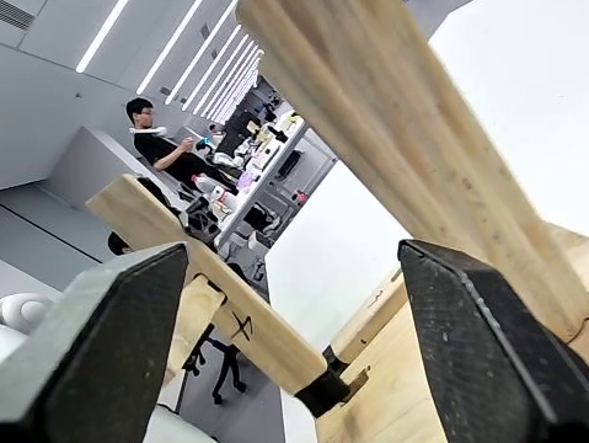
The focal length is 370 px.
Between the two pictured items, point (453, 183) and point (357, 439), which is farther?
point (357, 439)

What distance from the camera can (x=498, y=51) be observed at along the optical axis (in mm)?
526

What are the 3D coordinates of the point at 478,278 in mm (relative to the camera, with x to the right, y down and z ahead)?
(34, 11, 71)

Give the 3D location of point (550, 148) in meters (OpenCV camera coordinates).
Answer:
(0.220, -0.063, 0.330)

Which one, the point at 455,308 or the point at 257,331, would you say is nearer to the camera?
the point at 455,308

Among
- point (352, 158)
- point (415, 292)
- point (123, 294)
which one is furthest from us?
point (352, 158)

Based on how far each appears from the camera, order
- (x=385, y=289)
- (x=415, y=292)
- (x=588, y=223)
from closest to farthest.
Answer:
1. (x=415, y=292)
2. (x=588, y=223)
3. (x=385, y=289)

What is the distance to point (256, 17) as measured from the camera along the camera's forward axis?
0.131 meters

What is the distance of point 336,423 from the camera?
30.2 centimetres

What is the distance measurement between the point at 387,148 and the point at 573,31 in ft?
1.321

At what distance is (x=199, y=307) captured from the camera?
27.9 centimetres

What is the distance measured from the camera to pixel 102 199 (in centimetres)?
29.7

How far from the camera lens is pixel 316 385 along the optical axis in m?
0.306

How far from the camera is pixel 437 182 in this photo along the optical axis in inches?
6.02

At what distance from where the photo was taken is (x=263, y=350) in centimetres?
30.6

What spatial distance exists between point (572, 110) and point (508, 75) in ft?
0.496

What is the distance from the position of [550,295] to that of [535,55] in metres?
0.375

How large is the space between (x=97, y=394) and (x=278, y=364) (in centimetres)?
26.3

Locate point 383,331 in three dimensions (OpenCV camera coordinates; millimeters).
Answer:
(78, 97, 329)

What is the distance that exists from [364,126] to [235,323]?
215mm

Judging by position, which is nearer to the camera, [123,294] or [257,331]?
[123,294]

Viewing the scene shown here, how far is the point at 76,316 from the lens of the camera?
61 mm

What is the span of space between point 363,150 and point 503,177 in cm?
6.0
